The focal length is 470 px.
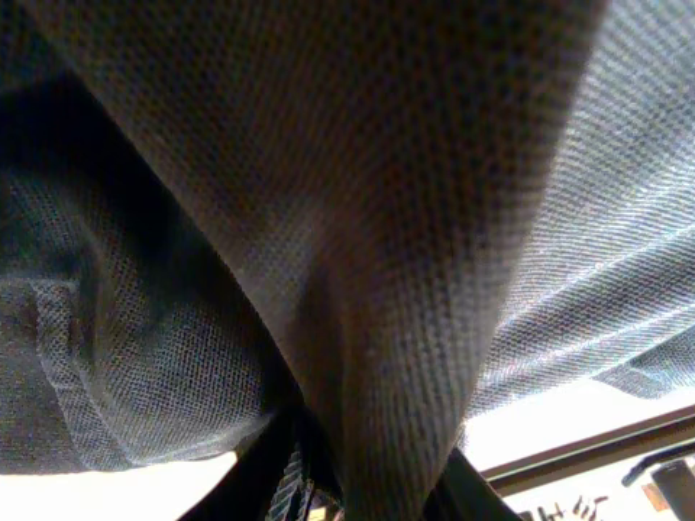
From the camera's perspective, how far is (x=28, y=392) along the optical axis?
0.339ft

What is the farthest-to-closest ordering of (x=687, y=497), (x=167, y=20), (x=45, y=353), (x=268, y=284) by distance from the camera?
(x=687, y=497) > (x=45, y=353) > (x=268, y=284) > (x=167, y=20)

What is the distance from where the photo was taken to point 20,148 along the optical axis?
6.6 centimetres

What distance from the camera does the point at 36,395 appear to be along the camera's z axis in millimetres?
103

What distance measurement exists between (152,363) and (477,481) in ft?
0.20

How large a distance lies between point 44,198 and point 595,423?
0.30 metres

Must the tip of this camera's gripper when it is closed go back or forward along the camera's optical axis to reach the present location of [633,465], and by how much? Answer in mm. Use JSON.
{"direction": "forward", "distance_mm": 215}

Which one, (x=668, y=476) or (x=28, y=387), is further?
(x=668, y=476)

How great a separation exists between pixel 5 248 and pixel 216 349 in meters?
0.04

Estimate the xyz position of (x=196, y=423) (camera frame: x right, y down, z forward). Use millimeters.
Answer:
(-32, 34, 99)

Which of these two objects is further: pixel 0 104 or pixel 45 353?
pixel 45 353

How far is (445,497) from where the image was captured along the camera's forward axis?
60mm

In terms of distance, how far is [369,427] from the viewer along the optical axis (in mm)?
69

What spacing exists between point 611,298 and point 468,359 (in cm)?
5.6

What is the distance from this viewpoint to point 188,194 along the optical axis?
0.07 meters

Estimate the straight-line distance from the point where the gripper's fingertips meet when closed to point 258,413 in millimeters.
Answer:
22

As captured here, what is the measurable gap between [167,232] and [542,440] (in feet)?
0.90

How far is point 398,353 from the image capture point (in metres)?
0.06

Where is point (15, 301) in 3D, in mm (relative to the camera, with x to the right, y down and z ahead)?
(-63, 8, 90)

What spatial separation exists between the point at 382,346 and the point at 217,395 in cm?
4.8

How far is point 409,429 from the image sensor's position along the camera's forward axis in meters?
0.07

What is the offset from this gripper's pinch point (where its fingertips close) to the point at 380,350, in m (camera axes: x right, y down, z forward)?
(0.003, -0.022, -0.032)

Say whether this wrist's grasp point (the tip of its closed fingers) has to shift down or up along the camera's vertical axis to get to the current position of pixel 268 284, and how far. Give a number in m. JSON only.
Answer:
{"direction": "up", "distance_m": 0.030}

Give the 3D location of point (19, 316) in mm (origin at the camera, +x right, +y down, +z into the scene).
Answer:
(-64, 11, 92)

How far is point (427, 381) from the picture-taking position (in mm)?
63

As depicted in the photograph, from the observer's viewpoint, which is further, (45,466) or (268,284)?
(45,466)

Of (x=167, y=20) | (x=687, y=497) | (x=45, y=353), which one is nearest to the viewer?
(x=167, y=20)
